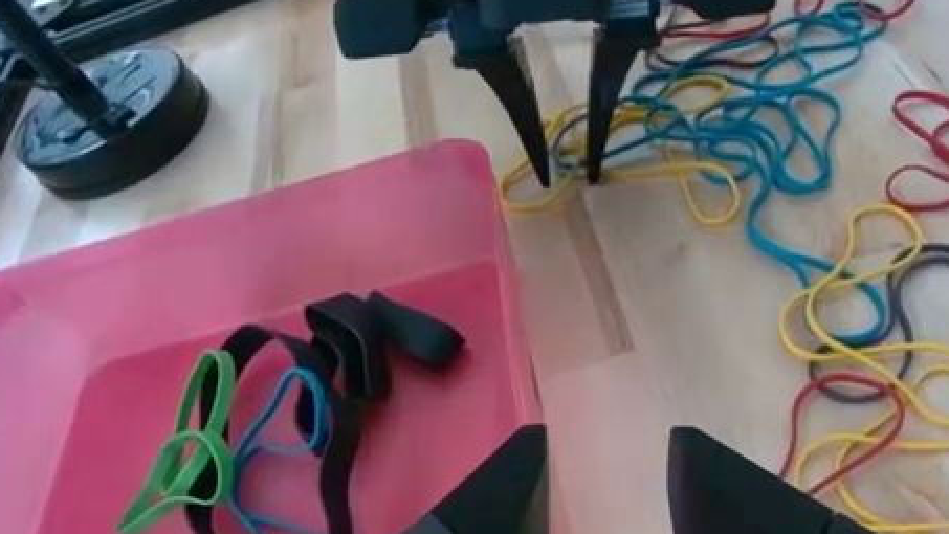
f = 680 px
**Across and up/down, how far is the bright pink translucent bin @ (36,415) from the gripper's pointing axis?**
The gripper should go 25.7 cm left and 9.0 cm down.

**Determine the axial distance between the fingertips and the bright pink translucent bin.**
The bright pink translucent bin: 19.3 cm.

